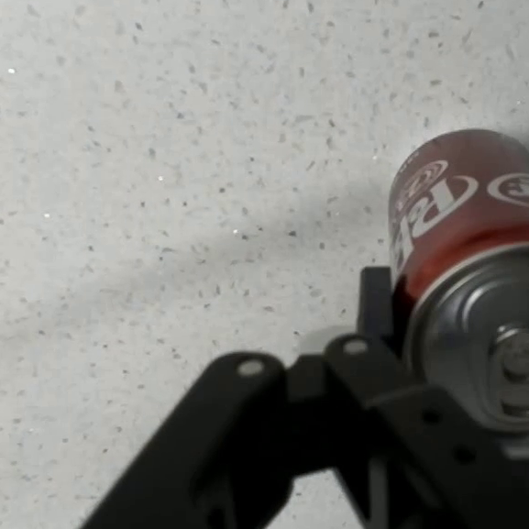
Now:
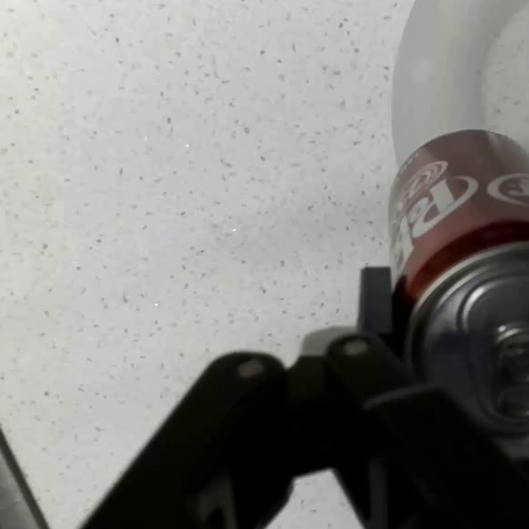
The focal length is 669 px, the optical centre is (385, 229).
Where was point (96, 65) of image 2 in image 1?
out of view
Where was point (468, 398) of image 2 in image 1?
moved
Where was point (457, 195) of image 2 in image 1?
moved
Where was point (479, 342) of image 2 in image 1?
moved
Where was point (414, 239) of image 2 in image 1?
moved
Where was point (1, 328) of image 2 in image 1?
out of view
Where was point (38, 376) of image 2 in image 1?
out of view
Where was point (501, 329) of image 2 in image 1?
moved
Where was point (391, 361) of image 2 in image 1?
on the gripper
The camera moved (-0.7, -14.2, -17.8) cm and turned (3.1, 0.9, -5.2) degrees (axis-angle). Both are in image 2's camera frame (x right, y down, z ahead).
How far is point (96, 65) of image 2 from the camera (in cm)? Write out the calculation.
Match in image 1: out of view, so can't triangulate
Estimated depth ≈ 34.7 cm
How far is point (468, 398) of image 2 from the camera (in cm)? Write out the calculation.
Match in image 1: it moved, so can't triangulate
Estimated depth ≈ 15.1 cm
